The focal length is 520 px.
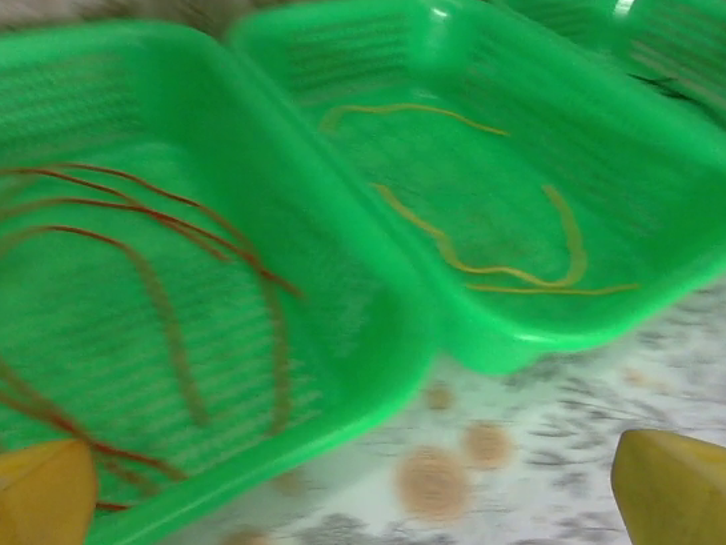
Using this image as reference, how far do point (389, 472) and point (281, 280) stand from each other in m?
0.142

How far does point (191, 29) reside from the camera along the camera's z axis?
1.309ft

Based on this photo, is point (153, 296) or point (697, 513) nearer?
point (697, 513)

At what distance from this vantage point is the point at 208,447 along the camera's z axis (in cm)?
28.0

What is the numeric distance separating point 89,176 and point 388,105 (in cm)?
28.7

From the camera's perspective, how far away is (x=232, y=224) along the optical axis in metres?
0.389

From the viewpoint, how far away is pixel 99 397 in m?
0.291

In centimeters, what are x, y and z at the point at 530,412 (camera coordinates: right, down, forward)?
(10.3, 8.6, 32.2)

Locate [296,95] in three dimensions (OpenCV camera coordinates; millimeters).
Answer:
(-63, -167, 485)

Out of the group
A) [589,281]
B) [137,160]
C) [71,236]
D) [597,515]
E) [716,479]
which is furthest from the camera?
[137,160]

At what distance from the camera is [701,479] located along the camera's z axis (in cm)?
7.4

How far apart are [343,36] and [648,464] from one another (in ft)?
1.543

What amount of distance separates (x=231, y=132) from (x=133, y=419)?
0.206 metres

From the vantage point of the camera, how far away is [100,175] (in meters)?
0.410

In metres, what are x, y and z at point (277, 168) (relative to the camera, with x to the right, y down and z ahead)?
(-0.054, -0.065, 0.326)

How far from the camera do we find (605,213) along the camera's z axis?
435 millimetres

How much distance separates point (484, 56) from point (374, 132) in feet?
0.422

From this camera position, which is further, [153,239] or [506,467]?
[153,239]

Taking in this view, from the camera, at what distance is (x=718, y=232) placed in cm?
35.1

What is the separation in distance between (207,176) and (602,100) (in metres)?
0.324

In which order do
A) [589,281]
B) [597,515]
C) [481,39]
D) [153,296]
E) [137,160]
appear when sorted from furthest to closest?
[481,39], [137,160], [589,281], [153,296], [597,515]

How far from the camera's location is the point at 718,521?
0.071 m

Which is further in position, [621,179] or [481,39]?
[481,39]
